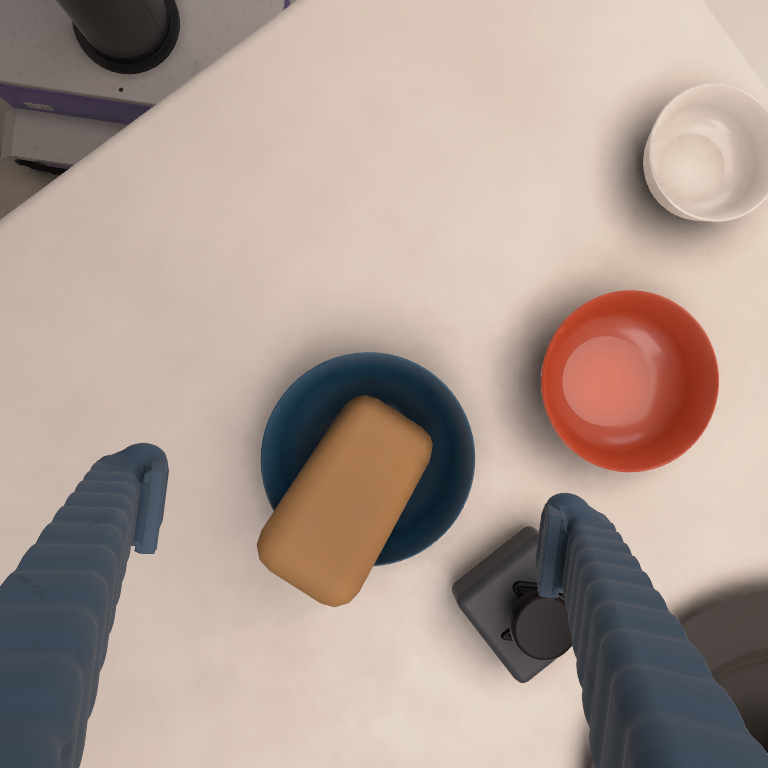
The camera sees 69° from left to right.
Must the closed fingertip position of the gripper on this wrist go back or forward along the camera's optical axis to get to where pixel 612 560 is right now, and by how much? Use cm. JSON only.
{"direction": "back", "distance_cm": 9.1}

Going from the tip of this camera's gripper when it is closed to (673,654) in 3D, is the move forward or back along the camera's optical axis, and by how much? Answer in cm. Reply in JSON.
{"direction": "back", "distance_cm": 16.6}

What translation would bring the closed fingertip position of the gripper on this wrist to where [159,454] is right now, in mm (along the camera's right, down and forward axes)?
(-95, -33, -21)

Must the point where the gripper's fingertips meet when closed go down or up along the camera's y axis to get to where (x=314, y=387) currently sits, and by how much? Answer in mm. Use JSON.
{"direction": "up", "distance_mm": 65}

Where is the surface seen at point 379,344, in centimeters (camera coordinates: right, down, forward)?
(-0.4, -3.4, 47.8)

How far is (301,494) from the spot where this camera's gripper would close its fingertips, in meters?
0.101

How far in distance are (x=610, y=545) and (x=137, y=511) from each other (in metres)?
0.199

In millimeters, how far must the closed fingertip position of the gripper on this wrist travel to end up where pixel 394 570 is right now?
209

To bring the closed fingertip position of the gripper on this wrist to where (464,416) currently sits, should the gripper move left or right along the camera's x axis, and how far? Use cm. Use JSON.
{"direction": "right", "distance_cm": 7.5}

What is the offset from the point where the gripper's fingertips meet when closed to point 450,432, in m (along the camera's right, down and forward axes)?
(0.068, -0.029, 0.156)

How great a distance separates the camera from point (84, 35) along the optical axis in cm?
101.0

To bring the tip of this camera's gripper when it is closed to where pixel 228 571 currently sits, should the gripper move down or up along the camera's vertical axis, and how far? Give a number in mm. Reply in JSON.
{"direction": "down", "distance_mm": 90}

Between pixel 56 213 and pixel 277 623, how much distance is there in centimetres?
38.8

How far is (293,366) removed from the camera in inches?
18.69

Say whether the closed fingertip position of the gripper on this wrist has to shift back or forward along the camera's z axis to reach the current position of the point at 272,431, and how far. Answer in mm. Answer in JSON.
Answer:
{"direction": "forward", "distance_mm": 127}

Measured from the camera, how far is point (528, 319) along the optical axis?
1.588 feet

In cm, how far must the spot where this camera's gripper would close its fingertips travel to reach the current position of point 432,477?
17.9

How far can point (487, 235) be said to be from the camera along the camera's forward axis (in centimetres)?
48.1

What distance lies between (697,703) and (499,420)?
37.9 cm

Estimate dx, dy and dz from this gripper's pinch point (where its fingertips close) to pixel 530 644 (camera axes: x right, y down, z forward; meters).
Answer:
(0.123, 0.125, 0.120)
